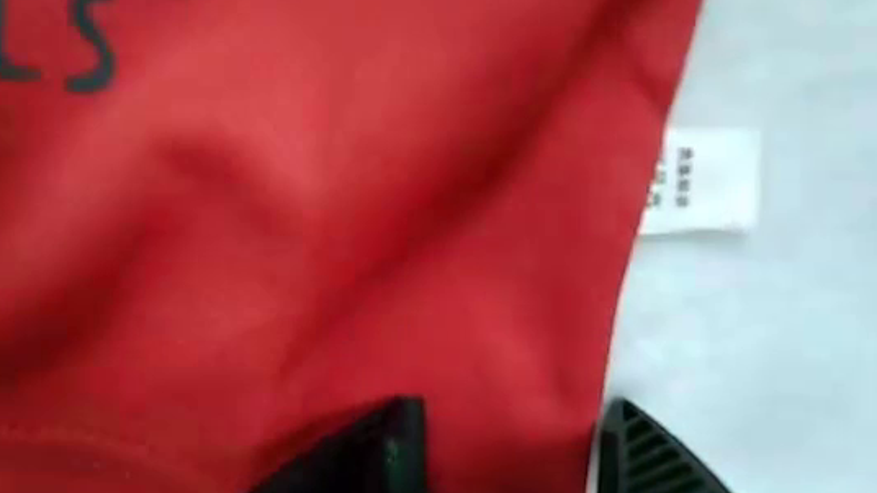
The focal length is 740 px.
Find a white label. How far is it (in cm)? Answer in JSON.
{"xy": [697, 180], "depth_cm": 11.2}
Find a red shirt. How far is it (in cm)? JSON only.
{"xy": [296, 215], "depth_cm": 11.5}
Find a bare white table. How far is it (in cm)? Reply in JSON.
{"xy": [853, 331], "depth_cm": 11.7}
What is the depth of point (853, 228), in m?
0.112
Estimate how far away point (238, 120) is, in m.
0.112
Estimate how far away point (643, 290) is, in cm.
11.8
